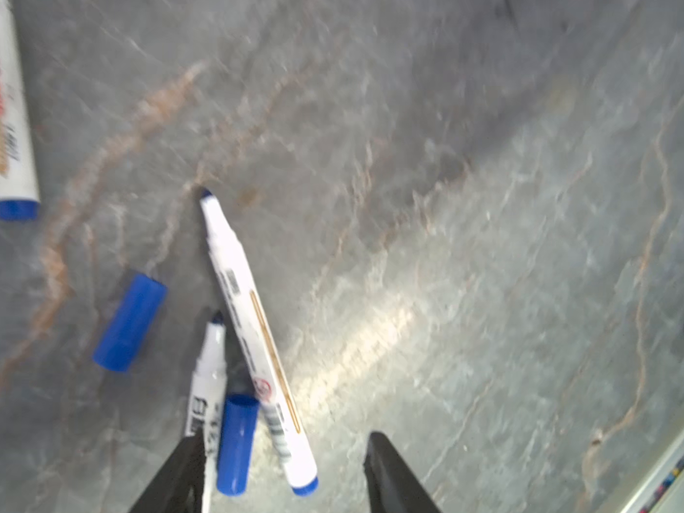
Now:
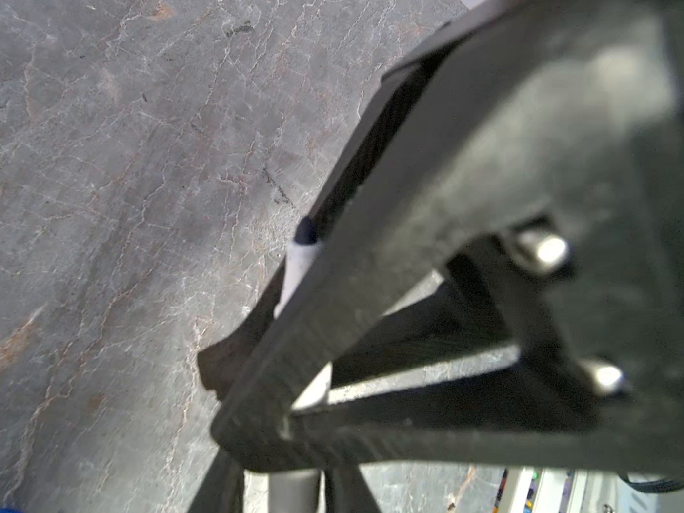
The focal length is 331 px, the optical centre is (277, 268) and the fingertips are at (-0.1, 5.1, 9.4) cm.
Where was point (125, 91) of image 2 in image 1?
out of view
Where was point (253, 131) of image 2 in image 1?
out of view
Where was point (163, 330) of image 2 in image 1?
[332, 138]
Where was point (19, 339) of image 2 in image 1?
[175, 96]
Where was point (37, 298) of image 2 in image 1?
[199, 51]
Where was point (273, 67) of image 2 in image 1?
out of view
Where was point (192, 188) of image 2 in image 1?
out of view
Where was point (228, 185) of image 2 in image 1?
out of view
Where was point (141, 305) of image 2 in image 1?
[312, 99]
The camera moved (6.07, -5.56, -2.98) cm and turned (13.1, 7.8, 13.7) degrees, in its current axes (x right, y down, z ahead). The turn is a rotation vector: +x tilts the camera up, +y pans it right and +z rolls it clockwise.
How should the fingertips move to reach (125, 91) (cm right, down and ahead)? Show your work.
Same point in image 1: out of view, so can't triangulate
Estimated depth ~ 22.4 cm
Right of the camera ~ -10.3 cm
Down from the camera ~ -11.3 cm
Offset = (right, down, depth) - fingertips = (-10.3, -11.3, 22.4) - (-0.1, 5.1, 9.4) = (-10.2, -16.4, 13.0) cm
If I closed now, would that point be between the fingertips? no
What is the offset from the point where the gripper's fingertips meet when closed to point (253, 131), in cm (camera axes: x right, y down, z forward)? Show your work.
Same point in image 1: out of view, so can't triangulate
Estimated depth ~ 24.7 cm
Right of the camera ~ -1.8 cm
Down from the camera ~ -9.6 cm
Offset = (right, down, depth) - fingertips = (-1.8, -9.6, 24.7) - (-0.1, 5.1, 9.4) = (-1.7, -14.7, 15.3) cm
If I closed now, would that point be between the fingertips? no
